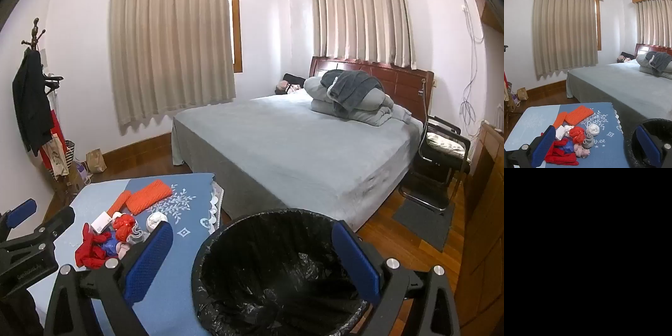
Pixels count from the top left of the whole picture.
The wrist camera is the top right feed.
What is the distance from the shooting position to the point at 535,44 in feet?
5.876

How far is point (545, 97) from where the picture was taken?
6.507 feet

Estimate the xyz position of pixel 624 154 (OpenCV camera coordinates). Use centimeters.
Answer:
(12.6, 24.7, 27.3)

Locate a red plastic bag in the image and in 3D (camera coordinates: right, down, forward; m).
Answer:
[577, 133], at (-0.039, 0.167, 0.311)

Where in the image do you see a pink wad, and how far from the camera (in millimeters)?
[581,151], 280 millimeters

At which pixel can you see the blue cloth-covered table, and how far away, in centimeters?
(595, 165), 24.8 centimeters

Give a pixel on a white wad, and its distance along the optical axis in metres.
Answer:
[593,129], 0.374 metres

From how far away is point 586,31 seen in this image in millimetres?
2208

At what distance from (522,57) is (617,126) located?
217.1 cm

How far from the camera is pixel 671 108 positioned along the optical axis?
560mm

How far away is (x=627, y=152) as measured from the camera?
269 mm

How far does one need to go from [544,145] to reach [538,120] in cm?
50.1

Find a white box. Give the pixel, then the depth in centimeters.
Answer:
[560,132], 31.6 centimeters

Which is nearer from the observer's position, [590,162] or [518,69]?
[590,162]

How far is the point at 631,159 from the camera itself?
233mm

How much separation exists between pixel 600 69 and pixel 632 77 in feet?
1.929

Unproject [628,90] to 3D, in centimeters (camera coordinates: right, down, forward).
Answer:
(37.4, 5.1, 88.5)

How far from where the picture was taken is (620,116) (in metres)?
0.787

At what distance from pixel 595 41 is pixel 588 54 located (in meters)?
0.404

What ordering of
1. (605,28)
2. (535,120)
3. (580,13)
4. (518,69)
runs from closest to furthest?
(535,120)
(518,69)
(580,13)
(605,28)

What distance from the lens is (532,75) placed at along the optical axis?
1971 mm
